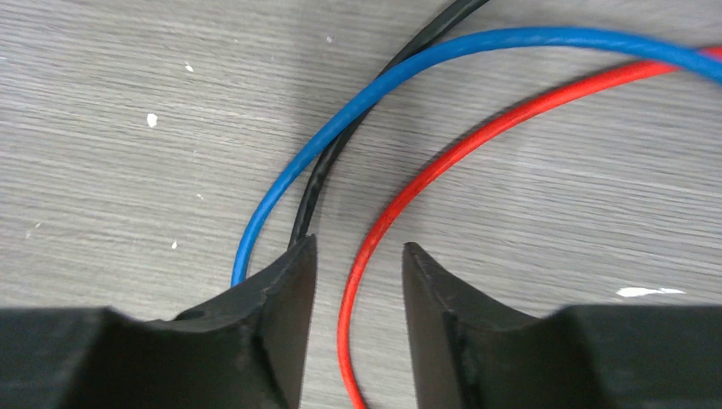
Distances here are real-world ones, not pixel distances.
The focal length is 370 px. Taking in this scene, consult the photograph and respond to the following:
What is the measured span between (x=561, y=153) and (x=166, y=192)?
0.562 feet

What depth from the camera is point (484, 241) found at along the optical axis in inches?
6.54

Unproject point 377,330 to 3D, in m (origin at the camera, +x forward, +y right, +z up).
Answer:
(0.195, 0.008, -0.066)

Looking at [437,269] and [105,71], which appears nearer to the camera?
[437,269]

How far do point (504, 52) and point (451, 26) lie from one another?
22mm

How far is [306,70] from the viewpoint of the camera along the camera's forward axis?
5.49 inches

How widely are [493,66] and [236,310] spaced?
0.388 feet

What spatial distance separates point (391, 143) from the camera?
0.490 feet

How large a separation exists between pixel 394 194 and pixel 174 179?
9.9cm

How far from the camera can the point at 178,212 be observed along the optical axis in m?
0.173

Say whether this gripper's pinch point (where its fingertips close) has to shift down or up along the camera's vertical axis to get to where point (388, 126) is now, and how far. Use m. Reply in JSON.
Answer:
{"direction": "up", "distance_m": 0.048}

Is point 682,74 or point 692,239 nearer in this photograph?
point 682,74

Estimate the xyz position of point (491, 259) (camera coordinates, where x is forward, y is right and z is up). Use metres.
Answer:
(0.170, 0.059, -0.025)

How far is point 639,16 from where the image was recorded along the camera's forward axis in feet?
0.403

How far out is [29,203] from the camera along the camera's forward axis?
0.177m

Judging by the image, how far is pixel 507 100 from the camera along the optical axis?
5.45 inches

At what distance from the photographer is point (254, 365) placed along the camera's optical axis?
66 mm

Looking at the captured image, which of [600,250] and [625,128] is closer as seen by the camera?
[625,128]

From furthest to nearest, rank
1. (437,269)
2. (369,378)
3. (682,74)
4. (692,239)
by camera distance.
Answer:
(369,378), (692,239), (682,74), (437,269)

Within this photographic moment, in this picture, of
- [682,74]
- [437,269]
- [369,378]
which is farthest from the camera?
[369,378]

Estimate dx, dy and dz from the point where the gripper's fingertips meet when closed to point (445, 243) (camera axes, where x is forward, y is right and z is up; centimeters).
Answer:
(1.8, 4.1, 0.0)

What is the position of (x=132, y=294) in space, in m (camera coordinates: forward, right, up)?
(0.198, -0.126, -0.048)

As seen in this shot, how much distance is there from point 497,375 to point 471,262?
12.6 cm

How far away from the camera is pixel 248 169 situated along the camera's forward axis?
0.524 ft

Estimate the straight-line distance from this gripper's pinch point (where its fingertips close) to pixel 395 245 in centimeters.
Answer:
2.8

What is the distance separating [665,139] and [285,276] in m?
0.149

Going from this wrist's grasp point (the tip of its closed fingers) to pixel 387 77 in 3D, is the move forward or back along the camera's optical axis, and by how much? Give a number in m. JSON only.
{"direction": "back", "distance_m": 0.019}
